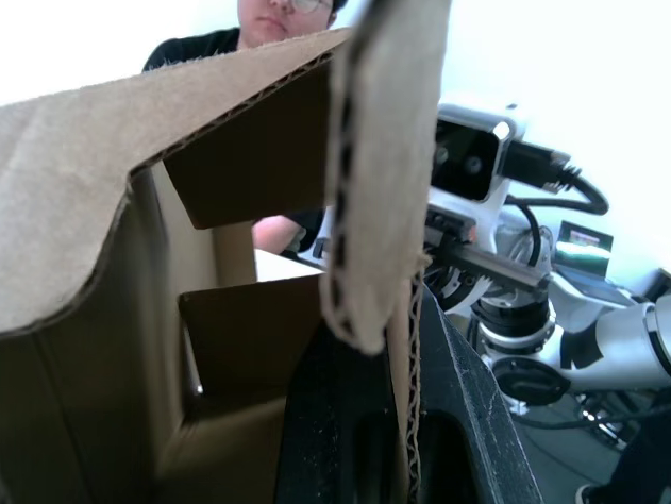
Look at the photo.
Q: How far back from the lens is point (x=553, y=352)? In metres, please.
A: 0.376
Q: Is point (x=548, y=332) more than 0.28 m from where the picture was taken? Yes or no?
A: Yes.
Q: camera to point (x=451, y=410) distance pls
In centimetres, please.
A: 6.0
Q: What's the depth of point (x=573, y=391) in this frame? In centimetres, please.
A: 37.7
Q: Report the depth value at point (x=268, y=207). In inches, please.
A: 5.8
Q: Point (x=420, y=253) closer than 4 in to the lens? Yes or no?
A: Yes.
